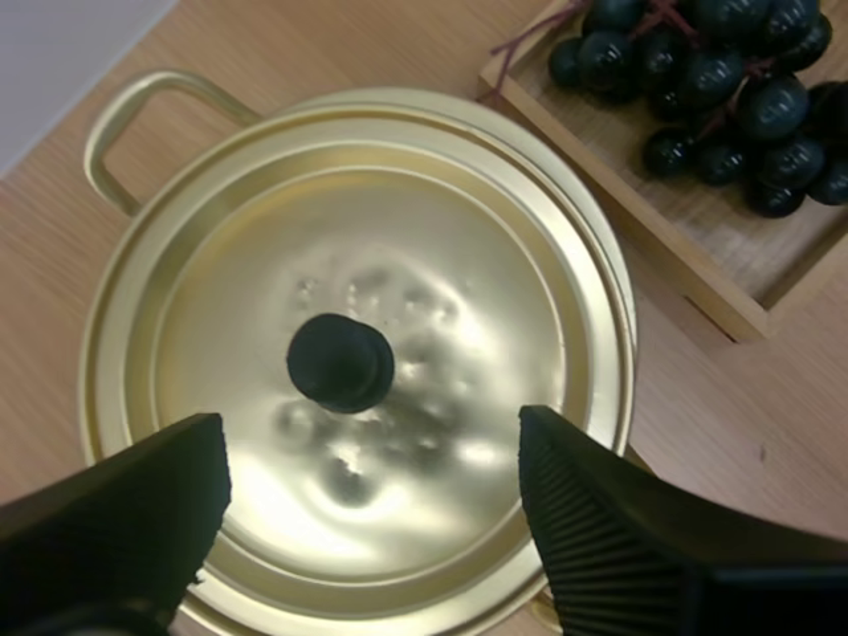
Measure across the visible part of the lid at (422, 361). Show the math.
Actual span ≈ 17.3 cm
Opposite edges: (81, 361), (632, 361)
Span in pixels = 632 - 81 = 551 px
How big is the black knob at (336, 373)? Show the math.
Actual span ≈ 2.4 cm
Opposite edges: (323, 408), (357, 323)
Span in pixels = √((357 - 323)² + (408 - 323)²) = 92 px
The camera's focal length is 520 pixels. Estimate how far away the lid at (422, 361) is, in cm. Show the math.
Depth = focal length · actual span / span in pixels = 520 · 17.3 / 551 = 16.3 cm
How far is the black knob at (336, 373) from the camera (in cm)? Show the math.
Depth = focal length · actual span / span in pixels = 520 · 2.4 / 92 = 13.6 cm
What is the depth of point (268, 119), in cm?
16.9
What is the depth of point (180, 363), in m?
0.168
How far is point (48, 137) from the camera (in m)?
0.256
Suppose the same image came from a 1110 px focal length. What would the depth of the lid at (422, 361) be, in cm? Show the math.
Depth = focal length · actual span / span in pixels = 1110 · 17.3 / 551 = 34.9 cm
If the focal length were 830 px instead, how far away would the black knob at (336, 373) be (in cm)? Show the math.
Depth = focal length · actual span / span in pixels = 830 · 2.4 / 92 = 21.7 cm
